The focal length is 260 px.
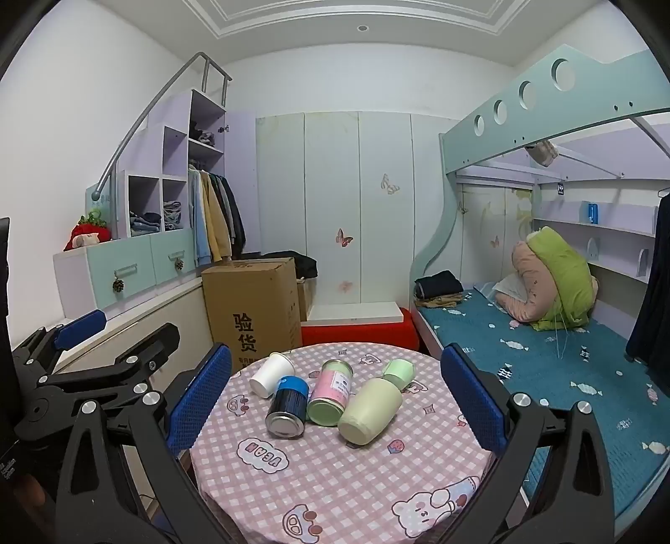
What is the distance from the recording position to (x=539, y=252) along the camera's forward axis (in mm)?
1209

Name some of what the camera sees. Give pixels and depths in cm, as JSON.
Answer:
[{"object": "green cap", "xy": [400, 373], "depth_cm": 47.5}]

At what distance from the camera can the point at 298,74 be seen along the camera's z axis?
1602 millimetres

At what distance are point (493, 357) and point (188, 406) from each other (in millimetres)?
1239

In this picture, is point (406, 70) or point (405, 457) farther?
point (406, 70)

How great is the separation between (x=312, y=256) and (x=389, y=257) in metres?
0.563

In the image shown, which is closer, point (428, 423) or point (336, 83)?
point (428, 423)

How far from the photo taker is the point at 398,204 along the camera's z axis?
5.848 feet

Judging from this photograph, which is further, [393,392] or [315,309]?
[315,309]

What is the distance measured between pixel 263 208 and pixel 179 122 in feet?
2.923

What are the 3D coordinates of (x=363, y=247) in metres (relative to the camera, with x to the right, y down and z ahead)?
(0.211, -0.181, 1.860)

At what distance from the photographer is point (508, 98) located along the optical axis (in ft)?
2.385

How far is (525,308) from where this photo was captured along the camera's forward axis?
1.208 m

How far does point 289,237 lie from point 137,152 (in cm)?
121.0

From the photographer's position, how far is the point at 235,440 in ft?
1.164

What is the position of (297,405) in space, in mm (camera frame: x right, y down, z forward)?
(-61, 219, 385)

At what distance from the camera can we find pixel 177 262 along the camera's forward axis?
114.9cm

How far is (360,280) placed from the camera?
1910 mm
